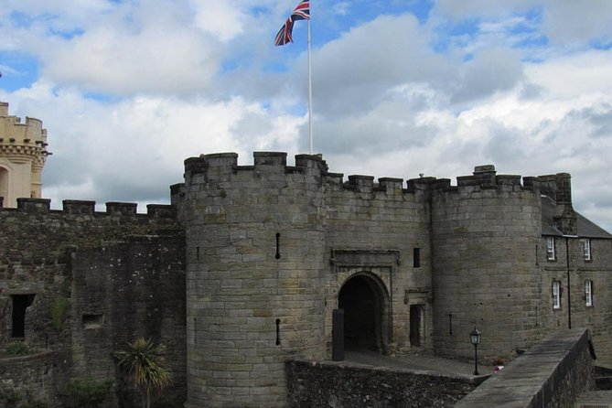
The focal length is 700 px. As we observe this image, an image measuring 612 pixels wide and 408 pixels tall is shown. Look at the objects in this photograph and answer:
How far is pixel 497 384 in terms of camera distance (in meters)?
10.1

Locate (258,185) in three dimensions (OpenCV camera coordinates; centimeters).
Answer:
(-129, -51, 1903)

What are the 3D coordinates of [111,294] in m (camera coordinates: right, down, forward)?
(-5.67, 2.62, 20.41)

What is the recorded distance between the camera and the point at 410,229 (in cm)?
2423

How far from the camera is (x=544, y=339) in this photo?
704 inches

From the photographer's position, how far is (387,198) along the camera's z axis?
77.7 ft

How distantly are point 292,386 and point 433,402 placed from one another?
4433mm

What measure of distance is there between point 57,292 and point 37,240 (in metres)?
1.58

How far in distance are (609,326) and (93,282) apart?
24303 mm

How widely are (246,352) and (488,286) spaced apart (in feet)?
30.3

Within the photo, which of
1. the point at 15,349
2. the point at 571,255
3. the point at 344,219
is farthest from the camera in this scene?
the point at 571,255

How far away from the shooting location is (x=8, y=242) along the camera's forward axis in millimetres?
19516

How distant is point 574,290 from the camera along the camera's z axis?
101 ft

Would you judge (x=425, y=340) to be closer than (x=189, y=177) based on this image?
No

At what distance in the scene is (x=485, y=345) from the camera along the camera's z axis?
23516 mm

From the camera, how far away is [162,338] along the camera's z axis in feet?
68.6

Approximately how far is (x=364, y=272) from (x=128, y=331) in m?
7.70

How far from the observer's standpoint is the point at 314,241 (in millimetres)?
19578

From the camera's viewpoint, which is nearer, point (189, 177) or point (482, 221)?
point (189, 177)

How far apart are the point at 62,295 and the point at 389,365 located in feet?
32.5

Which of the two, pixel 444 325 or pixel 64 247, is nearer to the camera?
pixel 64 247

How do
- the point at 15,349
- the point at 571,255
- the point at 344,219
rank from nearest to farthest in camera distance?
the point at 15,349 → the point at 344,219 → the point at 571,255

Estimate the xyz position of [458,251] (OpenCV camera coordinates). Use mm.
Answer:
(5226, 1611, 23984)
